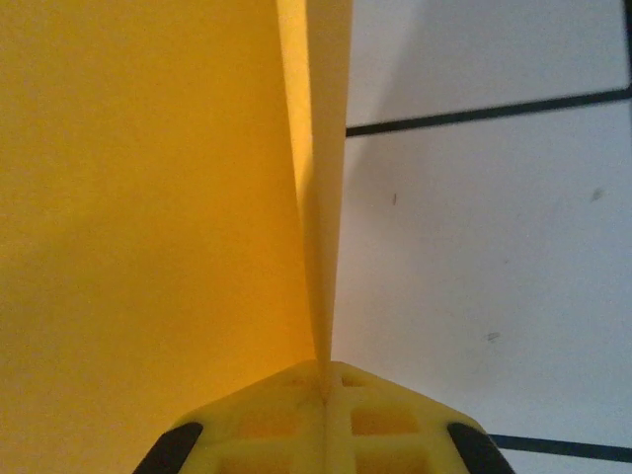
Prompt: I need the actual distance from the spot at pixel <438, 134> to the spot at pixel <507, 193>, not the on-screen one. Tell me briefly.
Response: Somewhere around 3 cm.

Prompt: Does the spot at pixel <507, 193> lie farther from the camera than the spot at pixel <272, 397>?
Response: Yes.

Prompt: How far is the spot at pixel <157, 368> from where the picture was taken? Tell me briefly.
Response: Somewhere near 15 cm.

